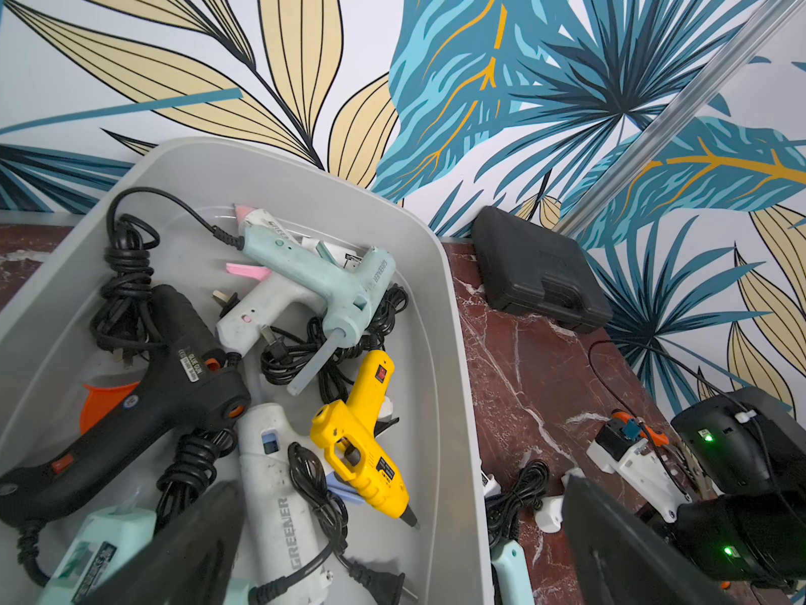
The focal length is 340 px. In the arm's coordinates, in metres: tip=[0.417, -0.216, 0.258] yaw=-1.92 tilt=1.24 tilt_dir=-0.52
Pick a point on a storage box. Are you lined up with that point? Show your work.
Storage box: at (245, 173)
Where the gripper would land if lowered straight down: (272, 569)
Error right in the picture ≈ -0.121 m
Error up in the picture ≈ 0.334 m
Picture right, in the arm's axes = (cos(yaw), sin(yaw)) = (cos(-1.92), sin(-1.92)) = (-0.342, -0.940)
Picture up, in the arm's axes = (-sin(yaw), cos(yaw)) = (0.940, -0.342)
Move = error right × picture right + error up × picture up = -0.121 × (-0.342, -0.940) + 0.334 × (0.940, -0.342) = (0.355, 0.000) m
Target = tip + move = (0.417, -0.216) + (0.355, 0.000) = (0.772, -0.216) m
Length of the move = √(0.355² + 0.000²) = 0.355 m
Lined up (within 0.02 m)? 0.355 ≥ 0.02, so no
